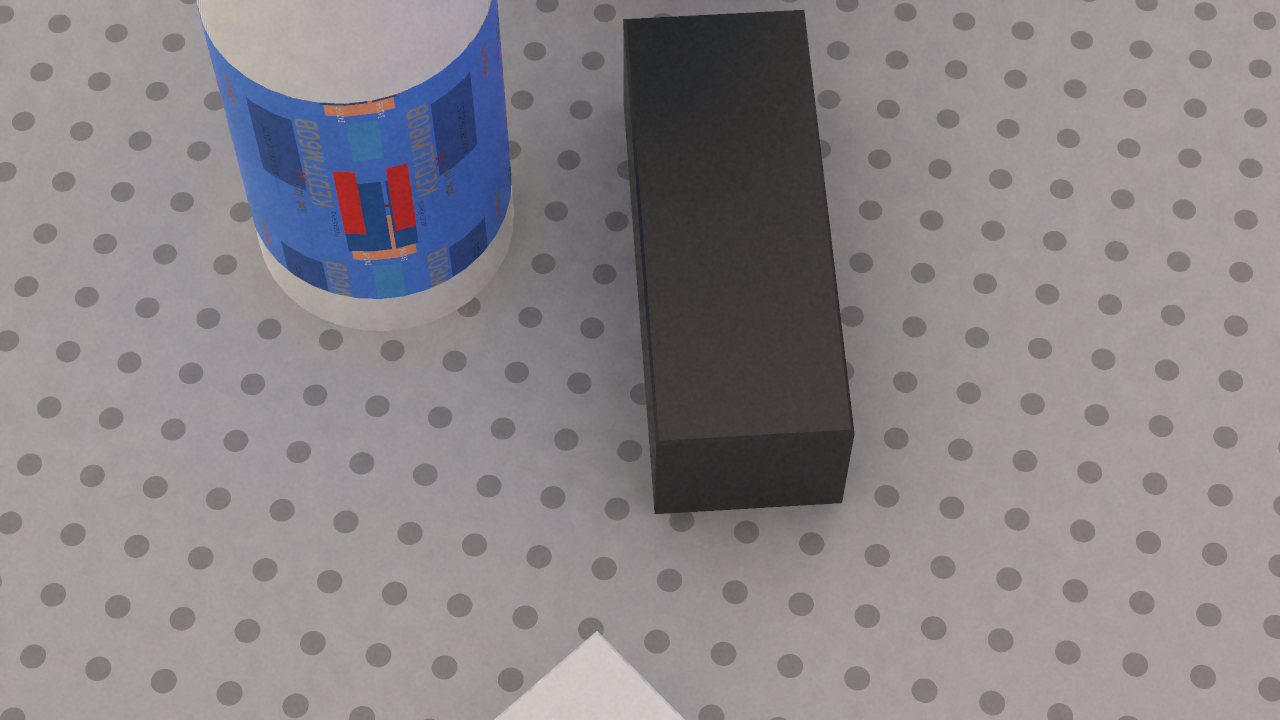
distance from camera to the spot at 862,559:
53.4 cm
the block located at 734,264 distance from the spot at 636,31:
6.3 cm
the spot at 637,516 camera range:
53.9 cm
